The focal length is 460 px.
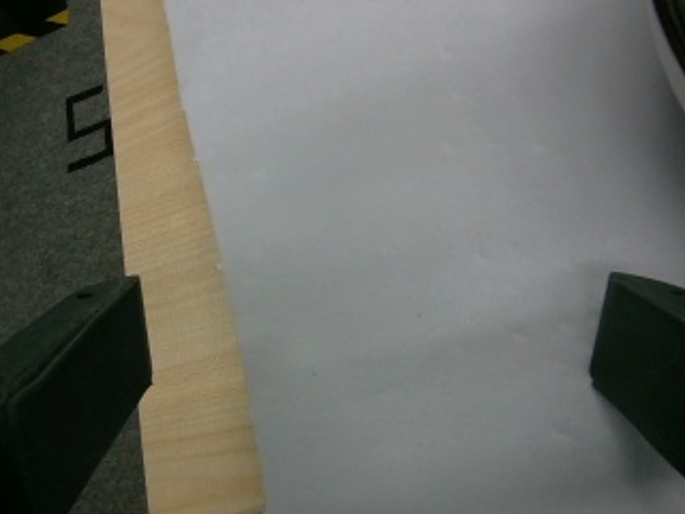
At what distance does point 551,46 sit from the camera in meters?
0.12

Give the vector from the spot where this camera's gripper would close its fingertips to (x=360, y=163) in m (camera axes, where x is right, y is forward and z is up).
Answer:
(-0.003, 0.006, 0.030)

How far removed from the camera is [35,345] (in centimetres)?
6.3

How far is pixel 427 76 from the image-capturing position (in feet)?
0.40

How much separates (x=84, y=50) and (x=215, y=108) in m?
1.19

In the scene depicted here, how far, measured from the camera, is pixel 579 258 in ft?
0.33

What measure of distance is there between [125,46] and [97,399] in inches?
6.14

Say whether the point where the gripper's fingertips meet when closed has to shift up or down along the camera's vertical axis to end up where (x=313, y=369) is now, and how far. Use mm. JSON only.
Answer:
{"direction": "down", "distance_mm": 20}

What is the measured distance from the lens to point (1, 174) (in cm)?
103.4

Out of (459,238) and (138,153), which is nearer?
(459,238)

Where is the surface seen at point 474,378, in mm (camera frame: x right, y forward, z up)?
(28, 100, -26)

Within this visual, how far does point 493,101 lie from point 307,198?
2.06 inches

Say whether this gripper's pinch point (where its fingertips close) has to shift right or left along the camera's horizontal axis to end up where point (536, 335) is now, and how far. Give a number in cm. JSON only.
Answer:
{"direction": "right", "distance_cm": 3.4}

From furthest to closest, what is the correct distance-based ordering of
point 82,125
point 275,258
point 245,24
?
point 82,125 > point 245,24 > point 275,258

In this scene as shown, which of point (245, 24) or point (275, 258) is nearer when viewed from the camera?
point (275, 258)

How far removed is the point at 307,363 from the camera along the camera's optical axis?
0.11 metres

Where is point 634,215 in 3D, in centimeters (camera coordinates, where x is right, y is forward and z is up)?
(6.3, 10.1, 0.9)

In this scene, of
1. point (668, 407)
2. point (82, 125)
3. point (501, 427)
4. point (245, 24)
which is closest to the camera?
point (668, 407)

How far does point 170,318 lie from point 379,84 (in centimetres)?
9.2

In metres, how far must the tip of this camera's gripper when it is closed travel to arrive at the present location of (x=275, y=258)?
0.03

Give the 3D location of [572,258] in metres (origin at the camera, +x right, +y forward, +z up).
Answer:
(0.050, 0.102, 0.000)

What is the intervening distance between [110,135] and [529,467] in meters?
1.09

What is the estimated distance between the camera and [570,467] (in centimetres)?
9.1

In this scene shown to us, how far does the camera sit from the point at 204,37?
143 mm

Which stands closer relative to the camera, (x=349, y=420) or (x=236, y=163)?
(x=349, y=420)

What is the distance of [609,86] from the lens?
110 mm

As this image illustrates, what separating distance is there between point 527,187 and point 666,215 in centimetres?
2.8
